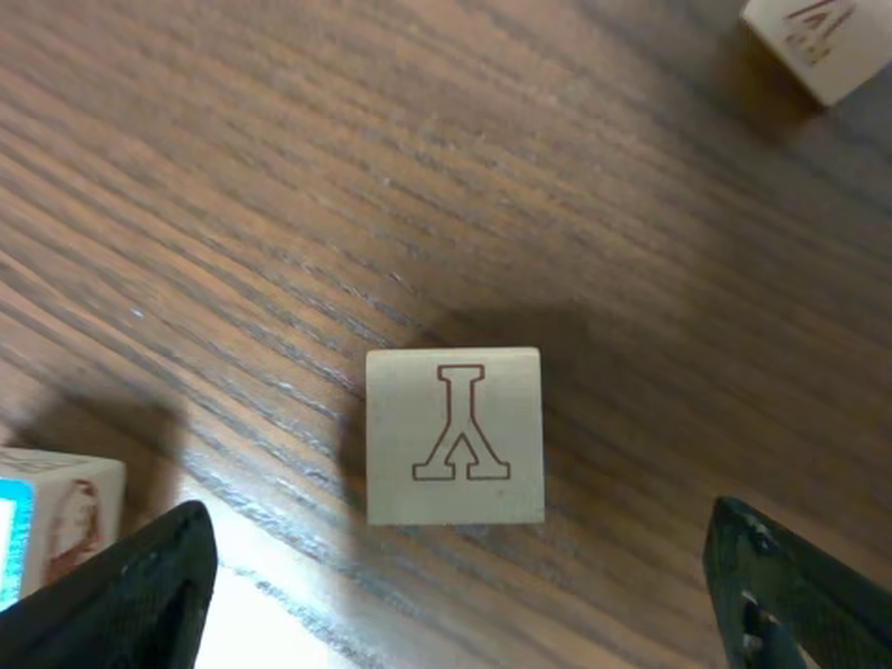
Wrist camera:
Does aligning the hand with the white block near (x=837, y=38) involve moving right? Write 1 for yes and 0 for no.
1

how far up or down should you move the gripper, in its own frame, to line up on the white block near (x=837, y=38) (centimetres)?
7.5 centimetres up

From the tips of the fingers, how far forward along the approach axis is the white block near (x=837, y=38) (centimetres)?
around 6.1 centimetres

